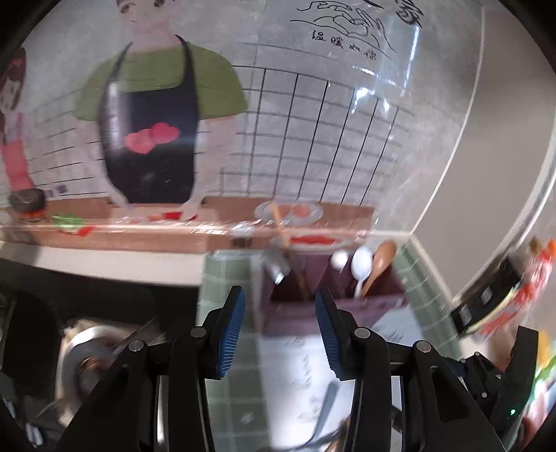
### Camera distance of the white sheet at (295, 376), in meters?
approximately 0.246 m

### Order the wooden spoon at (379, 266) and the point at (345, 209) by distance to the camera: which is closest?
the wooden spoon at (379, 266)

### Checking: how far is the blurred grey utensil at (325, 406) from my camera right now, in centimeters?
approximately 21.5 cm

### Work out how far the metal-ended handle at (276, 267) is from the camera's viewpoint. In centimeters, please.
approximately 25.8 cm

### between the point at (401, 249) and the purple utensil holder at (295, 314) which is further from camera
the point at (401, 249)

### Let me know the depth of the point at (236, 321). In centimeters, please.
approximately 9.7 cm

